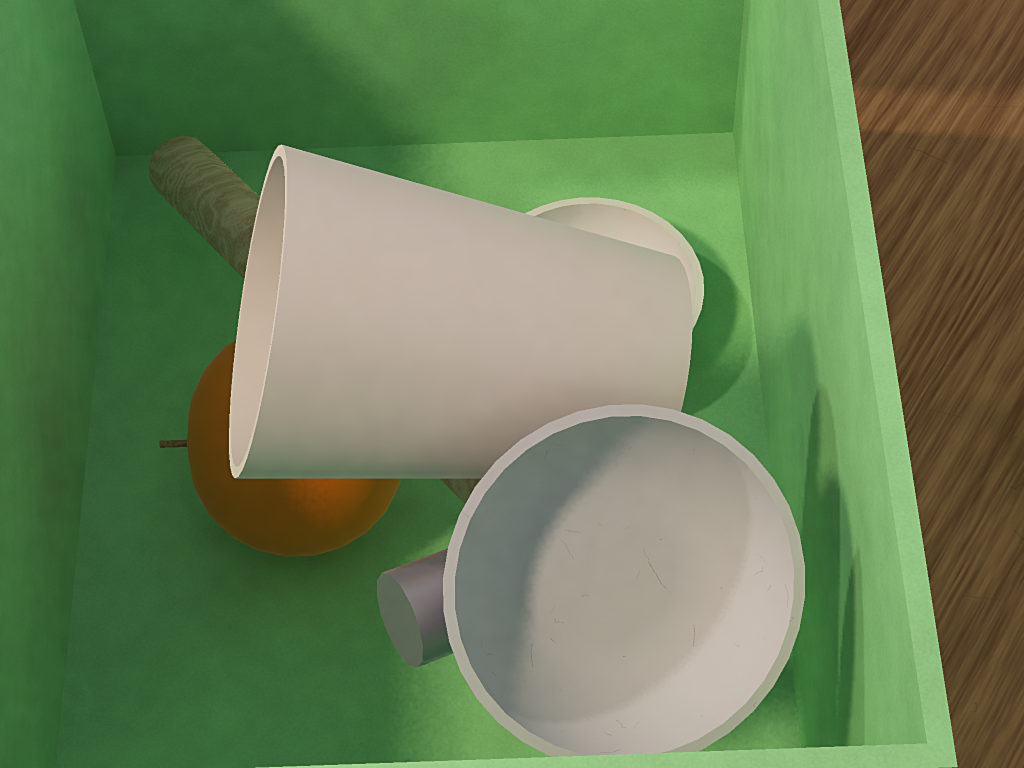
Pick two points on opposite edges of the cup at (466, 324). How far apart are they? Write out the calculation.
Real span ≈ 7.5 cm
Edge pixels: (446, 478), (482, 202)
Apparent span = √((482 − 446)² + (478 − 202)²) = 278 px
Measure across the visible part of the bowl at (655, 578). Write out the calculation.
Real span ≈ 9.4 cm
Edge pixels: (443, 586), (804, 573)
Apparent span = √((804 − 443)² + (586 − 573)²) = 361 px
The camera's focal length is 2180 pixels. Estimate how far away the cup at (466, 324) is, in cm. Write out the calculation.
Distance from the camera = focal length × real span / apparent span = 2180 × 7.5 / 278 = 58.8 cm
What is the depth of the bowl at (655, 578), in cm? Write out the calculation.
Distance from the camera = focal length × real span / apparent span = 2180 × 9.4 / 361 = 56.8 cm
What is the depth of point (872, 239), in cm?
56.7
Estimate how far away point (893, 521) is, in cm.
52.1
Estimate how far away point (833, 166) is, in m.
0.598
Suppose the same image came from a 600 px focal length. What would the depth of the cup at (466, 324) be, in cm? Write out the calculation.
Distance from the camera = focal length × real span / apparent span = 600 × 7.5 / 278 = 16.2 cm
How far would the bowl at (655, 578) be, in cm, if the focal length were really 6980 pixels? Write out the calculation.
Distance from the camera = focal length × real span / apparent span = 6980 × 9.4 / 361 = 181.8 cm
